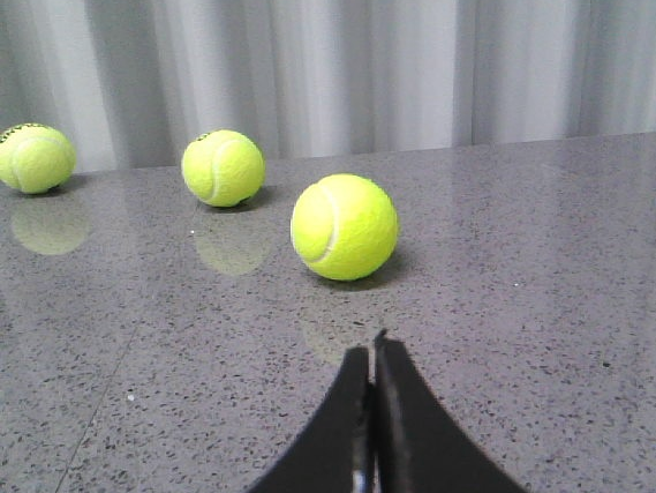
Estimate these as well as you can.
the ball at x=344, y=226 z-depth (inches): 12.8
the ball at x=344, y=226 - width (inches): 2.6
